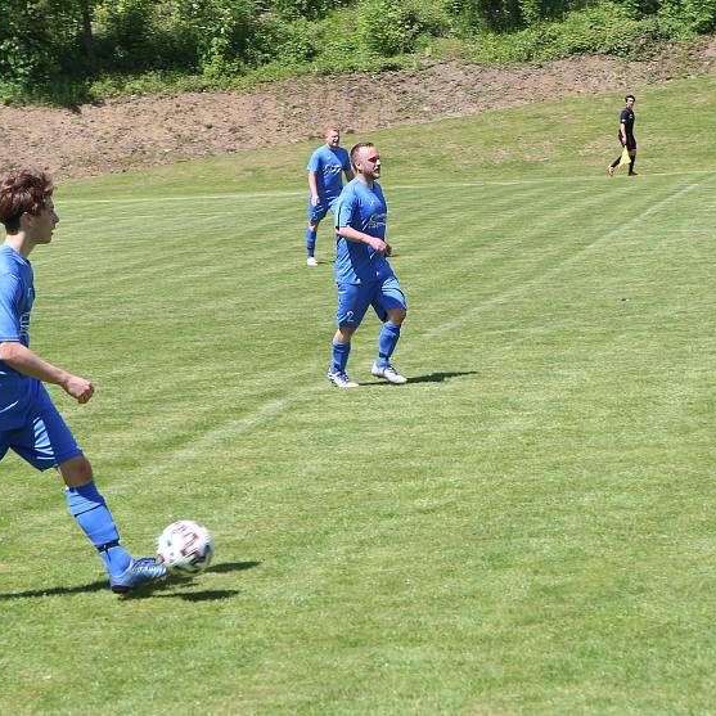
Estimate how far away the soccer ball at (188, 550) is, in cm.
770.7
